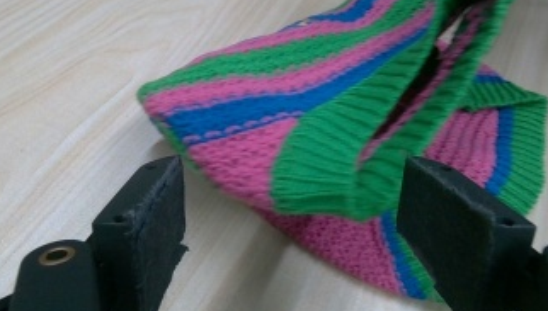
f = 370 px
Question: Depth of the hat at [342, 124] from the viewer?
Answer: Roughly 0.129 m

Question: Depth of the spot at [119, 138] from the viewer?
Answer: Roughly 0.165 m

Question: Depth of the spot at [370, 118] from the viewer?
Answer: Roughly 0.132 m

Question: Depth of the spot at [438, 298] from the viewer?
Answer: Roughly 0.147 m

Question: Depth of the spot at [278, 279] from the viewer?
Answer: Roughly 0.143 m

